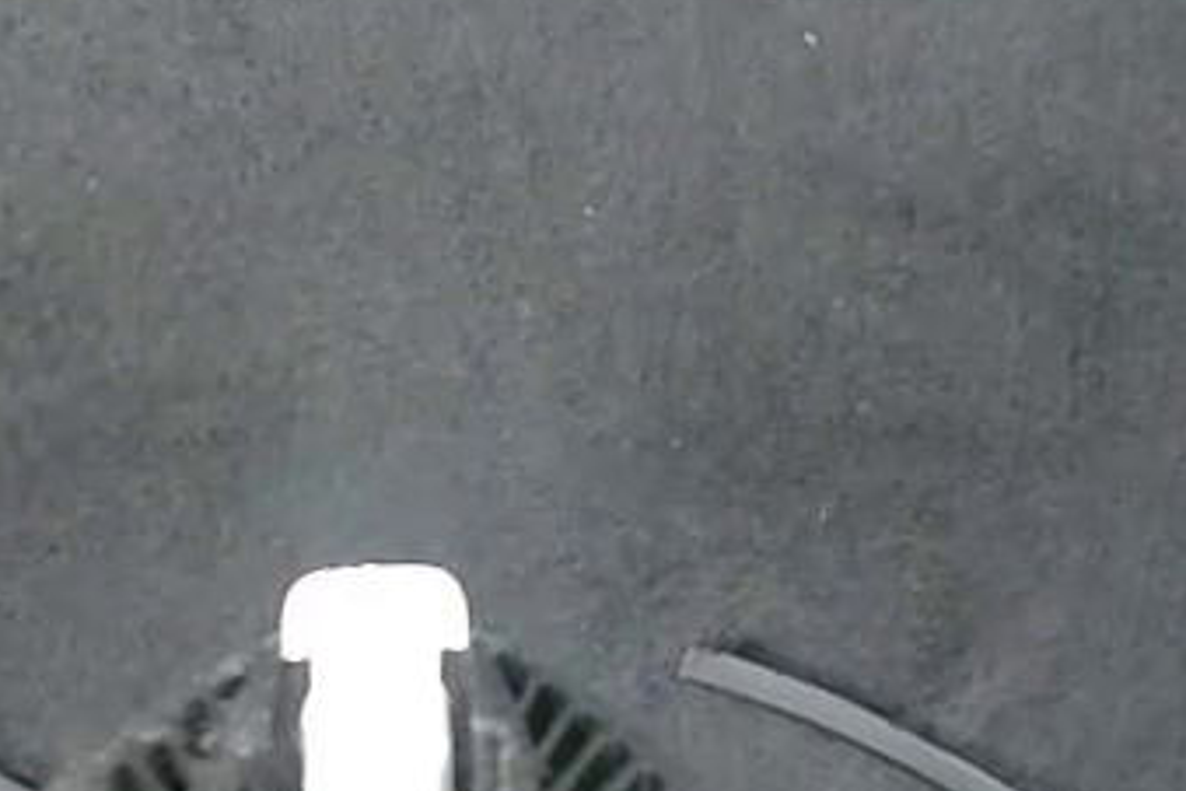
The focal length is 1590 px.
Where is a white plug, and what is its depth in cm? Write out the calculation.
Position in the image: (376, 736)
Edges: (302, 766), (453, 766)
Size in the image = 453 - 302 = 151 px
True size: about 1.1 cm
Distance from the camera = focal length * true size / size in the image = 1590 * 1.1 / 151 = 11.6 cm
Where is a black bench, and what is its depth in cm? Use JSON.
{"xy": [848, 127], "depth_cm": 19.3}
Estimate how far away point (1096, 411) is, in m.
0.197
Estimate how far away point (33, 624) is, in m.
0.187
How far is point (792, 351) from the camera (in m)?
0.193
